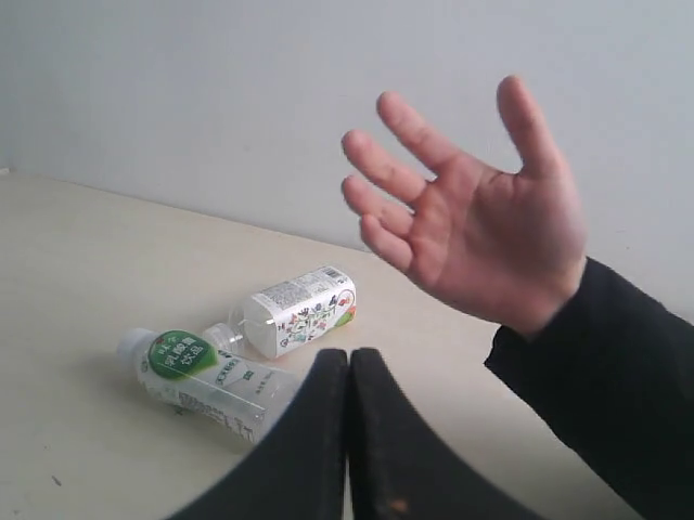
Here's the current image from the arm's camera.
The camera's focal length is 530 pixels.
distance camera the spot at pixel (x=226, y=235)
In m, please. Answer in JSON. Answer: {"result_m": 0.811}
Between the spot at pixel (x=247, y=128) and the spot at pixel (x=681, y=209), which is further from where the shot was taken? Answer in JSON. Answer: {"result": "spot at pixel (x=247, y=128)"}
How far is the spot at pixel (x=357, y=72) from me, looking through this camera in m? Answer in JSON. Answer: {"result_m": 0.673}
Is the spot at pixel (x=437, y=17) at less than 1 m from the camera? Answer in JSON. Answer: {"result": true}
